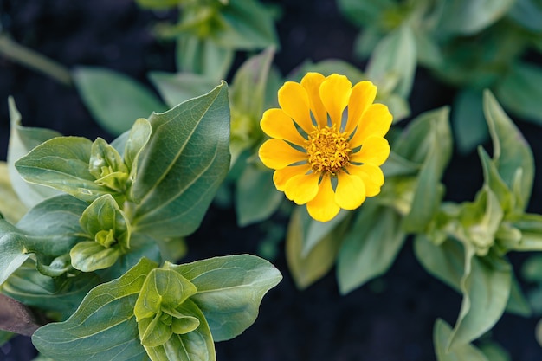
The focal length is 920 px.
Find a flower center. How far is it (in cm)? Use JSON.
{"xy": [327, 150], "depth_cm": 33.3}
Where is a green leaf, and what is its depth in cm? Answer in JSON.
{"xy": [182, 165], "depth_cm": 33.3}
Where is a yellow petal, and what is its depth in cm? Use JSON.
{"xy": [315, 96], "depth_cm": 32.7}
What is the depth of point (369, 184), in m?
0.307
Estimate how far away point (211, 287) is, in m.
0.320
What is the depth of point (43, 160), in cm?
30.9
